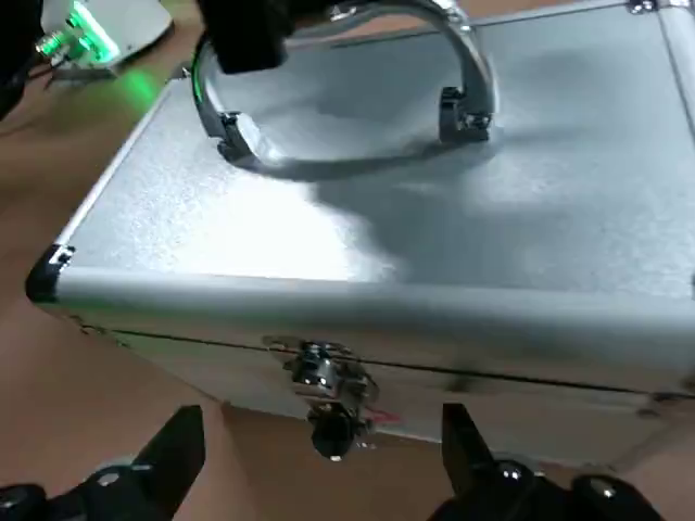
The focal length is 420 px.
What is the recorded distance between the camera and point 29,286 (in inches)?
6.49

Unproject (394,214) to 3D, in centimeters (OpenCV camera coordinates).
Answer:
(1.5, -1.6, 13.6)

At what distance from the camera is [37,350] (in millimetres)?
365

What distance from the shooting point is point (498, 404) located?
149 mm

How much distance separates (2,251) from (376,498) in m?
0.487

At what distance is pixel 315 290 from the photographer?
0.128 meters

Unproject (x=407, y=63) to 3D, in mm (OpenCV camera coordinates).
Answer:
(26, -87, 182)

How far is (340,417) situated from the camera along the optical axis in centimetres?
15.4

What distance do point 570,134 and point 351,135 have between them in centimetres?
7.7

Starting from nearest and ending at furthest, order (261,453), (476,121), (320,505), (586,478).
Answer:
1. (586,478)
2. (476,121)
3. (320,505)
4. (261,453)

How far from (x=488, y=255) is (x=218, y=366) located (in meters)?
0.131

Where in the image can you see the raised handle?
[358, 14]

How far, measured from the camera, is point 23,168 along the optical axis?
1.860 feet

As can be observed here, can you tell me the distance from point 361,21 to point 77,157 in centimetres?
54.6

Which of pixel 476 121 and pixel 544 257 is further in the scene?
pixel 476 121

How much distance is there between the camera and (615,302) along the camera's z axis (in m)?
0.103

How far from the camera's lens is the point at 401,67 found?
0.596 feet

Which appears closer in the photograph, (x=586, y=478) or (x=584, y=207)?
(x=586, y=478)
